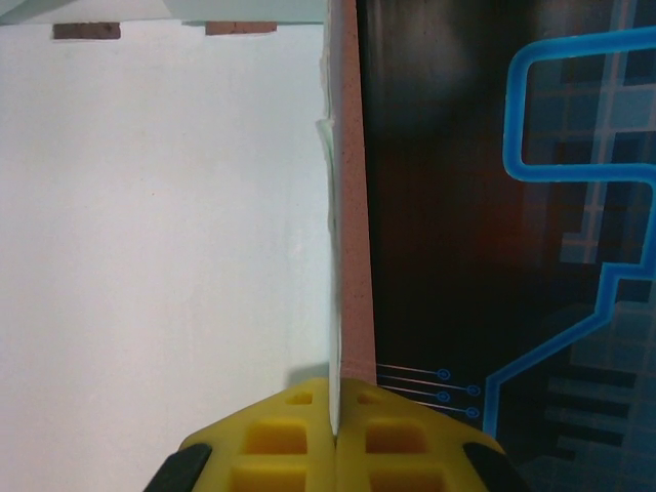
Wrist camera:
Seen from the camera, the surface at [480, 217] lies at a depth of 18 in.
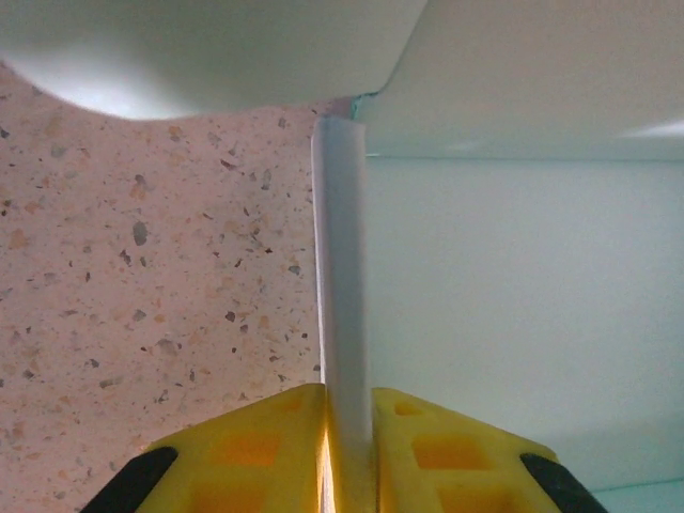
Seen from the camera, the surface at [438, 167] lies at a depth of 4 in.
